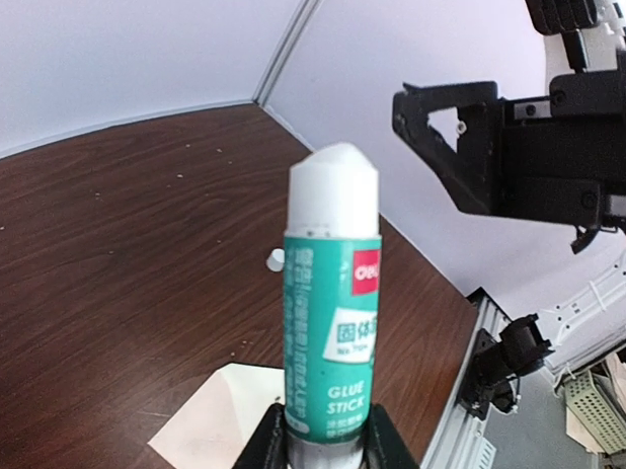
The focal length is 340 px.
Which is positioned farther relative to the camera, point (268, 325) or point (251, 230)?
point (251, 230)

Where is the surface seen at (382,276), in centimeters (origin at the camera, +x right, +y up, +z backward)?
(11.9, -7.1, -57.3)

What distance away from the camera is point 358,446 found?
77 millimetres

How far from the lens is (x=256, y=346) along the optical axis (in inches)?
15.00

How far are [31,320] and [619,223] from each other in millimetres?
465

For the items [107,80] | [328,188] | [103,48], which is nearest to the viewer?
[328,188]

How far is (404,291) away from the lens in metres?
0.58

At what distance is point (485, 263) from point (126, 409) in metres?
0.70

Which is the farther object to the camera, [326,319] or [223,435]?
[223,435]

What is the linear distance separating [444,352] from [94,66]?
0.73 metres

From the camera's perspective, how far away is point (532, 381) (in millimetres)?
575

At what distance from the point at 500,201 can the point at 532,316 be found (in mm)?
408

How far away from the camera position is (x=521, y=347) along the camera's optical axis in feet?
1.41

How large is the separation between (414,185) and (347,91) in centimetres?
25.2

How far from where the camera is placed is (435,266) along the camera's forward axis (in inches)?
28.78

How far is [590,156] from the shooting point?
11.0cm

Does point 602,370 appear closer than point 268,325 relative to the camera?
No

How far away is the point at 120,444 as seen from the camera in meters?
0.24

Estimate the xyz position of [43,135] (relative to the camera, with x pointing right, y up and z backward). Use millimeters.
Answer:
(-436, 162, -418)

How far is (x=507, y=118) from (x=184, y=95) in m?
0.64

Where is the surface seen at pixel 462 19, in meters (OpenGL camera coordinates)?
(0.277, 0.406, -0.513)

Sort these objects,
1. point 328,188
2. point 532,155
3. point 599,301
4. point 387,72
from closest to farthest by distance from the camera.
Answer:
point 328,188, point 532,155, point 599,301, point 387,72

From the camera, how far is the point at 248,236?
0.49 metres
